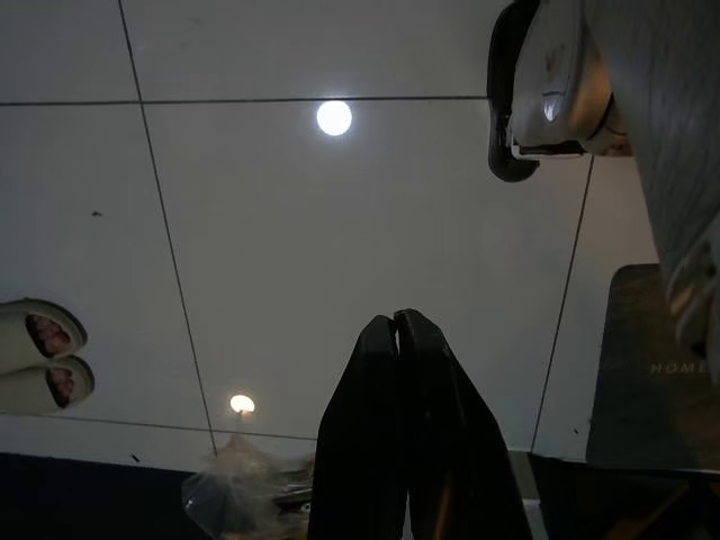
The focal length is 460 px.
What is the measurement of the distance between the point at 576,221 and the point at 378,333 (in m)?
0.589

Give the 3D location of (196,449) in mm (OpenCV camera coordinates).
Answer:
(-320, 349, 871)

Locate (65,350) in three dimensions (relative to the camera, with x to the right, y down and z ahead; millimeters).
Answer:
(-502, 139, 765)

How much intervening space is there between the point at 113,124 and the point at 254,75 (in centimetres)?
20.9

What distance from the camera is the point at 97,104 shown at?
1.951 feet

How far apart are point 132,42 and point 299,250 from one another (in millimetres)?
335

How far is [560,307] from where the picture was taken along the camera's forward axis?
0.660 m

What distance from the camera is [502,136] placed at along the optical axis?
545 millimetres

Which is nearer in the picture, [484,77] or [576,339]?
[484,77]

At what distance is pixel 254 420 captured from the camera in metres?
0.828

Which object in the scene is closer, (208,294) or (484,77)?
(484,77)

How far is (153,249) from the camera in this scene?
2.264ft

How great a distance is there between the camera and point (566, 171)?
57.2cm

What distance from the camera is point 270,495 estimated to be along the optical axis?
888 millimetres

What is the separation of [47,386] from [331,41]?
73.9cm

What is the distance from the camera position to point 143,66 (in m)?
0.564

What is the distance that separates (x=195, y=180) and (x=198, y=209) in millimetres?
43

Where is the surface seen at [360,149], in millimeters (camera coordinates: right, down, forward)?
(-2, -156, 595)

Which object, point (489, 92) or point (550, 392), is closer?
point (489, 92)

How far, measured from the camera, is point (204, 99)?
578 millimetres

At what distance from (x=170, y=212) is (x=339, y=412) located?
2.152 ft
